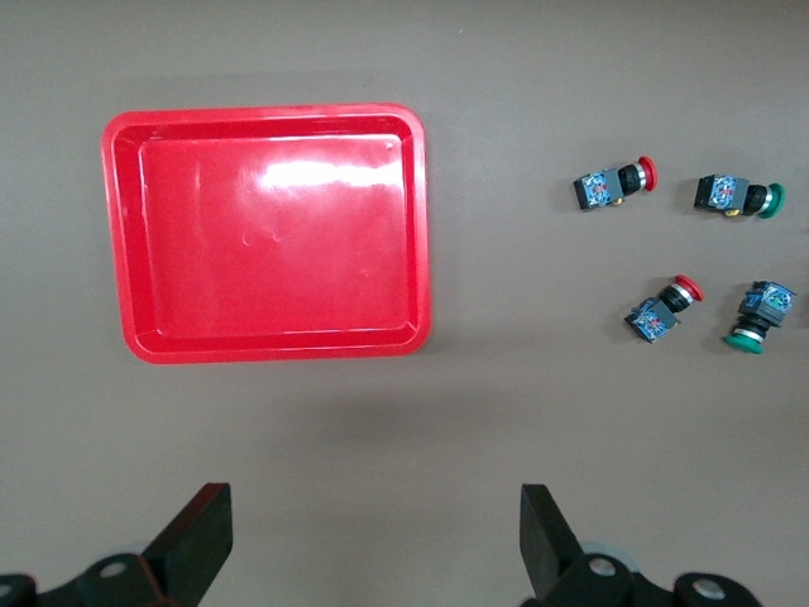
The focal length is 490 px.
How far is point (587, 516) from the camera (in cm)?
59.7
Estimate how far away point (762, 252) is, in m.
0.555
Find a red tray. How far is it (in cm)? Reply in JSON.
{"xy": [268, 226], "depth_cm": 53.8}
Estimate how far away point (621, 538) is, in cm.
60.2
